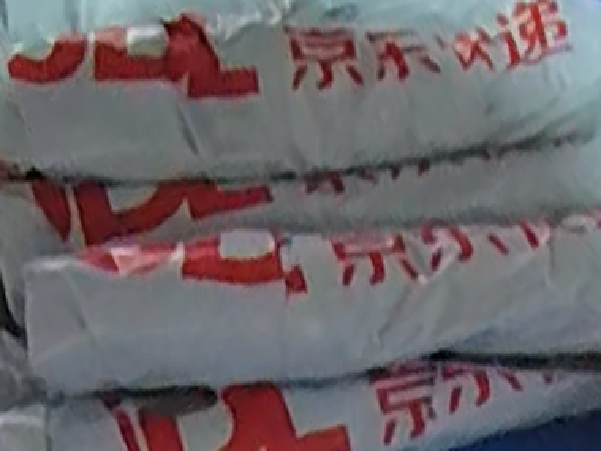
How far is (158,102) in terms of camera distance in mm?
450

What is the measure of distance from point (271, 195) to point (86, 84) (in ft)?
0.257

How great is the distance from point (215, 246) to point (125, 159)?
0.063 metres

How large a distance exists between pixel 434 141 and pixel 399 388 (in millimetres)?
98

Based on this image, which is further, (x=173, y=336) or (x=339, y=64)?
(x=339, y=64)

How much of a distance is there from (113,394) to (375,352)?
0.088m

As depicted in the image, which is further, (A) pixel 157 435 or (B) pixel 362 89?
(B) pixel 362 89

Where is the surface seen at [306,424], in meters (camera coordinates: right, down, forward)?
(0.002, 0.067, 0.410)

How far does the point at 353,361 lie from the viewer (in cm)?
40.8

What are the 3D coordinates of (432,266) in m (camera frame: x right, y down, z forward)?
(0.045, 0.014, 0.414)

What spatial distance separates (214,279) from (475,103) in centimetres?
13.3

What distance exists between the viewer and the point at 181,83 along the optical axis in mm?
452

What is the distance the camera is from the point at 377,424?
1.370 feet

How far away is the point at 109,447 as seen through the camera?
0.390m

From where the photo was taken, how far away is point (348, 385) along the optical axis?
16.34 inches

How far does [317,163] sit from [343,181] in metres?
0.012

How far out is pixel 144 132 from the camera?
449mm

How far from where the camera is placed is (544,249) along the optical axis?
41.7 cm

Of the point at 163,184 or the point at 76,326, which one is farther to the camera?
the point at 163,184

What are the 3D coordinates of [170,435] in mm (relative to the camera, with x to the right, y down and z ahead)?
(-42, 68, 397)

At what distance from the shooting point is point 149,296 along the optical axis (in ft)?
1.282
